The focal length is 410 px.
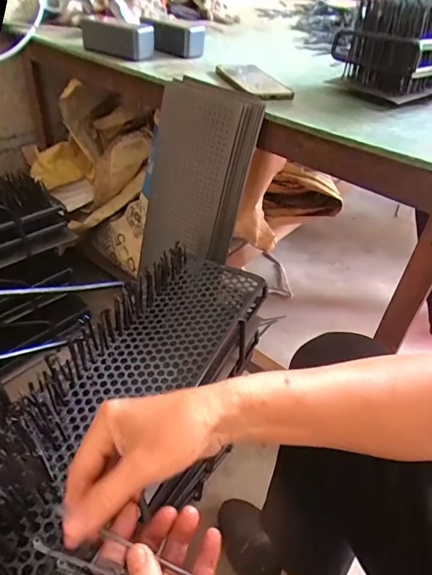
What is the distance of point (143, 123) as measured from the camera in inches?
39.51

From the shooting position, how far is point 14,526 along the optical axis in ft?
1.035

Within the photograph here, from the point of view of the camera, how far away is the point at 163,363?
458mm

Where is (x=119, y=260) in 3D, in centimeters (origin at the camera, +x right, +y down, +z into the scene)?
(-23.8, -6.6, 102.4)

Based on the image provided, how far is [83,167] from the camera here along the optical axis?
3.563 feet

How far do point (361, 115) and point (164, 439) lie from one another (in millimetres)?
532

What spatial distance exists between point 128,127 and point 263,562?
953 millimetres

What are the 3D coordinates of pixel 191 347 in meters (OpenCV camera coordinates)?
(-0.028, 0.068, 0.474)

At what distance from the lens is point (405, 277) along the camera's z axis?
21.88 inches

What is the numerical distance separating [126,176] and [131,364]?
26.53 inches

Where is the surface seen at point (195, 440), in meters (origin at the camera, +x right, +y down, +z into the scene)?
(-0.014, 0.103, 0.278)

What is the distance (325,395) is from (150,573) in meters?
0.163

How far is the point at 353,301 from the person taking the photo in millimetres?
1215

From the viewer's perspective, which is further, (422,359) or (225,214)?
(225,214)

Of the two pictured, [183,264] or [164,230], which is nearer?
[183,264]

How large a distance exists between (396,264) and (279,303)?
0.482m

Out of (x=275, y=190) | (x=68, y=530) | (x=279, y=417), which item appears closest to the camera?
(x=68, y=530)

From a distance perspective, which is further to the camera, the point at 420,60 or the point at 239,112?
the point at 420,60

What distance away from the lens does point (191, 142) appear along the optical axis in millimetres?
615

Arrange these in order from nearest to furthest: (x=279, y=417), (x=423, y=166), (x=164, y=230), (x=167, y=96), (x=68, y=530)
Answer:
(x=68, y=530), (x=279, y=417), (x=423, y=166), (x=167, y=96), (x=164, y=230)

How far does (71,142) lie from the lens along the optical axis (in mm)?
1057

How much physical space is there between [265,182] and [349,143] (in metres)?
0.396

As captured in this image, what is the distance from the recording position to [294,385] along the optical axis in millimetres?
312
